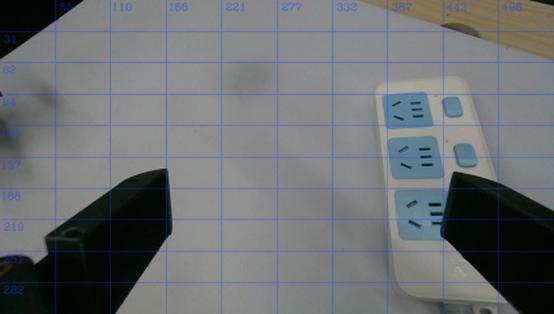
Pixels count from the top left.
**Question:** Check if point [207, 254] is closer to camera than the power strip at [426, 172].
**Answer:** No.

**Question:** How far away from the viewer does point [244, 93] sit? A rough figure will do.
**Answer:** 0.31 meters.

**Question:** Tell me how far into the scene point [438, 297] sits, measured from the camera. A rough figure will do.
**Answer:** 0.16 meters.

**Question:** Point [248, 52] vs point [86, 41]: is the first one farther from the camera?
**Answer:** No.

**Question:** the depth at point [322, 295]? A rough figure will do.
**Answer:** 0.20 meters.

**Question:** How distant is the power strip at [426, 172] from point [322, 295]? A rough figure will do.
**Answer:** 0.11 meters.

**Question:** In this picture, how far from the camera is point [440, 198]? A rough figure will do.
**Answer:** 0.18 meters.

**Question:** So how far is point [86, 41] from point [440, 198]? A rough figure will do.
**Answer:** 0.52 meters.

